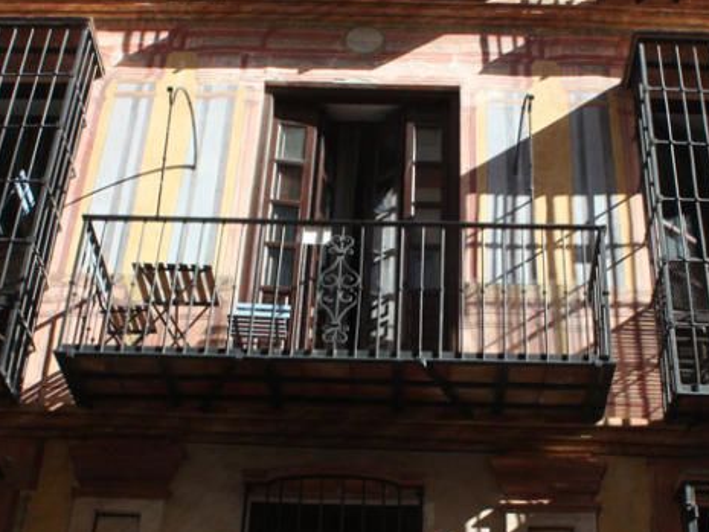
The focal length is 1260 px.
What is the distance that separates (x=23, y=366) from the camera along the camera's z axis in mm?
8642

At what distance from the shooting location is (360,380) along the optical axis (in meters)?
8.15

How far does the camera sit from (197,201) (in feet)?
31.7

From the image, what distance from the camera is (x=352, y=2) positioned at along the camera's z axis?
10.8m

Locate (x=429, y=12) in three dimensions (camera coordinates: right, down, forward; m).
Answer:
(0.64, -2.17, 10.76)

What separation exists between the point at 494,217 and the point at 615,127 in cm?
135

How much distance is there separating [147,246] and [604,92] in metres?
3.87

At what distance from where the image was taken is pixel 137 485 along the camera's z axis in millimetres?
8222

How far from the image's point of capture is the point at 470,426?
835cm

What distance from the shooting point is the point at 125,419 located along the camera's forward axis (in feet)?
27.9

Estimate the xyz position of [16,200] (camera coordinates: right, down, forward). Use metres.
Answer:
(-2.59, -0.50, 9.78)

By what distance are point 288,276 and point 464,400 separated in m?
1.83

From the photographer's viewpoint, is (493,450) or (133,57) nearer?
(493,450)

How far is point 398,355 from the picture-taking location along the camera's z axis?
7.80 metres

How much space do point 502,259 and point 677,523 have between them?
2287 millimetres

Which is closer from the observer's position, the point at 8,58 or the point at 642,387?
the point at 642,387

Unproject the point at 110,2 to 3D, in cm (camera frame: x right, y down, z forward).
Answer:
(-210, -228, 1097)

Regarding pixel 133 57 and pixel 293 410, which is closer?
pixel 293 410

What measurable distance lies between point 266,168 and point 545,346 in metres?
2.88

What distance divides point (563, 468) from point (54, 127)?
4.66m

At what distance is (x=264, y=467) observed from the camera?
8299 mm
